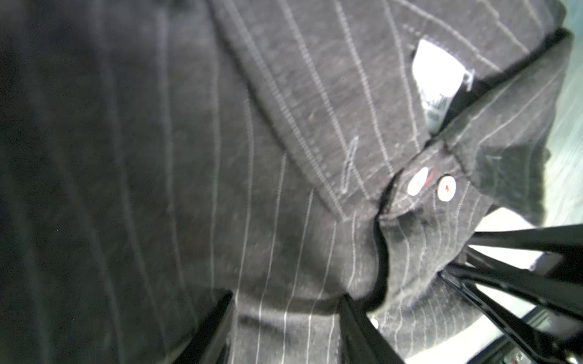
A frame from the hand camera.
the cloth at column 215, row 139 approach depth from the gripper tips ... 0.009 m
the cloth L/R of the fingertips ... left
Up/down (gripper camera) from the tool axis to the cloth ... up
